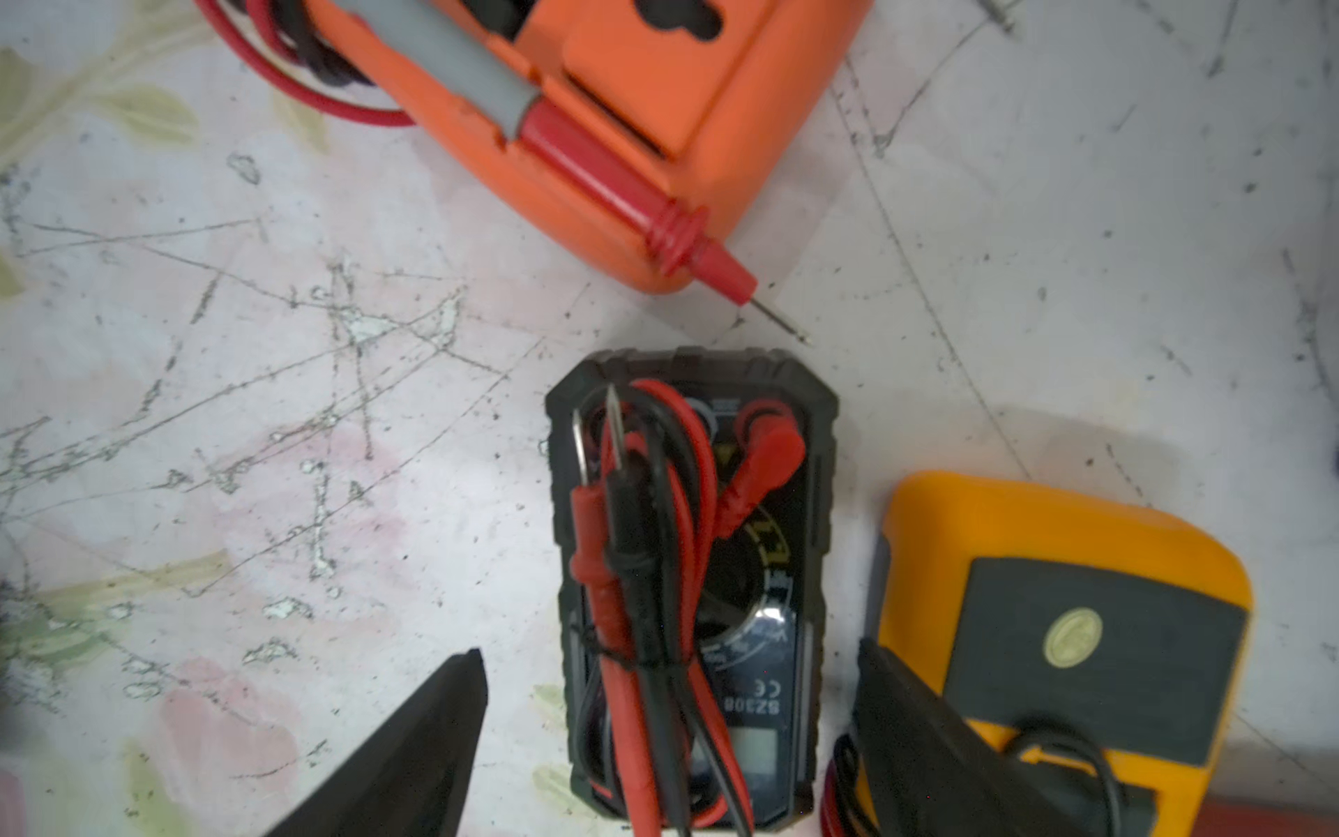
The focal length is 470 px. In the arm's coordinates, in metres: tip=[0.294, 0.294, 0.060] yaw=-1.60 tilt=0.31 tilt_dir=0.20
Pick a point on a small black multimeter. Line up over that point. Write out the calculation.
Small black multimeter: at (689, 580)
Going straight down, the gripper lands at: (666, 677)
Error right in the picture: about 0.004 m
Error up in the picture: about 0.022 m
Picture right, in the arm's axes = (cos(yaw), sin(yaw)) = (cos(-1.60), sin(-1.60)) = (-0.029, -1.000)
Picture up, in the arm's axes = (-sin(yaw), cos(yaw)) = (1.000, -0.029)
Move = error right * picture right + error up * picture up = 0.004 * (-0.029, -1.000) + 0.022 * (1.000, -0.029) = (0.022, -0.005) m
Goal = tip + move = (0.294, 0.294) + (0.022, -0.005) = (0.316, 0.289) m
Length of the move = sqrt(0.022^2 + (-0.005)^2) = 0.023 m
Lined up already (within 0.02 m)? 0.023 >= 0.02, so no
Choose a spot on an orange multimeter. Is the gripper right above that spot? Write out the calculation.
Orange multimeter: at (652, 109)
Going straight down, the gripper lands at: (666, 677)
Error right in the picture: about -0.003 m
Error up in the picture: about 0.100 m
Picture right, in the arm's axes = (cos(yaw), sin(yaw)) = (cos(-1.60), sin(-1.60)) = (-0.029, -1.000)
Picture up, in the arm's axes = (-sin(yaw), cos(yaw)) = (1.000, -0.029)
Move = error right * picture right + error up * picture up = -0.003 * (-0.029, -1.000) + 0.100 * (1.000, -0.029) = (0.100, 0.000) m
Goal = tip + move = (0.294, 0.294) + (0.100, 0.000) = (0.394, 0.294) m
Length of the move = sqrt(0.100^2 + 0.000^2) = 0.100 m
Lined up (within 0.02 m)? 0.100 >= 0.02, so no
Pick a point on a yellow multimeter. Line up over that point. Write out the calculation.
Yellow multimeter: at (1049, 580)
Going straight down, the gripper lands at: (666, 677)
Error right in the picture: about 0.079 m
Error up in the picture: about 0.017 m
Picture right, in the arm's axes = (cos(yaw), sin(yaw)) = (cos(-1.60), sin(-1.60)) = (-0.029, -1.000)
Picture up, in the arm's axes = (-sin(yaw), cos(yaw)) = (1.000, -0.029)
Move = error right * picture right + error up * picture up = 0.079 * (-0.029, -1.000) + 0.017 * (1.000, -0.029) = (0.015, -0.079) m
Goal = tip + move = (0.294, 0.294) + (0.015, -0.079) = (0.309, 0.215) m
Length of the move = sqrt(0.015^2 + (-0.079)^2) = 0.080 m
Lined up already (within 0.02 m)? 0.080 >= 0.02, so no
